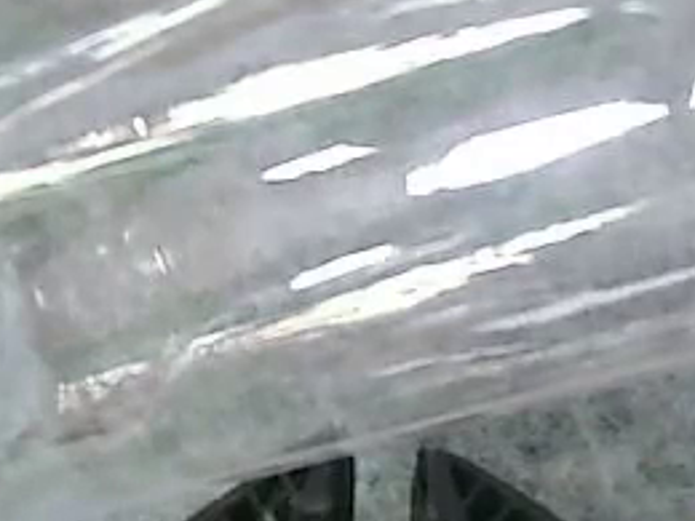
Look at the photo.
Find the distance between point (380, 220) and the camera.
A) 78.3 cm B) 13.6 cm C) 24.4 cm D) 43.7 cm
B) 13.6 cm
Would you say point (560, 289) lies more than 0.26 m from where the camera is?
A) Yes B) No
B) No
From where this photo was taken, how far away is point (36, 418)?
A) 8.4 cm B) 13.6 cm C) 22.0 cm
B) 13.6 cm
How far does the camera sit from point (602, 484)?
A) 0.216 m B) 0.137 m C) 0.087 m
B) 0.137 m
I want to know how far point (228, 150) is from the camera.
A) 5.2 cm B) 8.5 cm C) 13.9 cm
C) 13.9 cm
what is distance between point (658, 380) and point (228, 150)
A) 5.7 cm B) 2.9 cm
A) 5.7 cm
